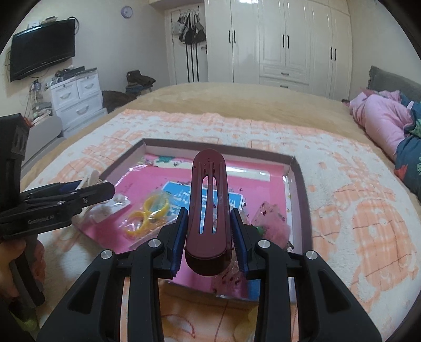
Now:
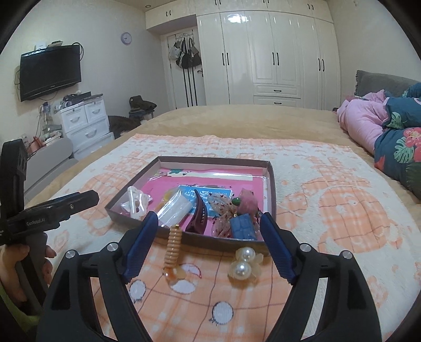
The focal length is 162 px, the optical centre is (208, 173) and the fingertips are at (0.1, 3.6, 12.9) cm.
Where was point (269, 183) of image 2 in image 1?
[294, 188]
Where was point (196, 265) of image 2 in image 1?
[187, 319]
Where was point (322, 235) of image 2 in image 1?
[355, 271]
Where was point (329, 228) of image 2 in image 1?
[362, 260]
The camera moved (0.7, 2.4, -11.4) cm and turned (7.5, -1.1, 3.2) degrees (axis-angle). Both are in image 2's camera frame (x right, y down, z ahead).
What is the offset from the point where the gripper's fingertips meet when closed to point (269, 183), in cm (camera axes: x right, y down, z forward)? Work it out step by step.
Match in image 1: (294, 188)
Lens distortion: too large to triangulate
Depth: about 32.3 cm
Right of the camera: about 12.7 cm
Down from the camera: about 2.2 cm
Offset = (right, down, depth) - fingertips = (12.7, 2.2, 32.3) - (0.1, 3.6, 12.9) = (12.6, -1.4, 19.4) cm
Between the fingers? no
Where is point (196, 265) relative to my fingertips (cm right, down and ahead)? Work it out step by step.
Match in image 1: (187, 319)
Lens distortion: too large to triangulate
Depth: about 20.2 cm
Right of the camera: about -1.8 cm
Down from the camera: about 13.1 cm
Offset = (right, down, depth) - fingertips = (-1.8, 13.1, 20.2) - (0.1, 3.6, 12.9) = (-1.9, 9.5, 7.3) cm
Between the fingers? no
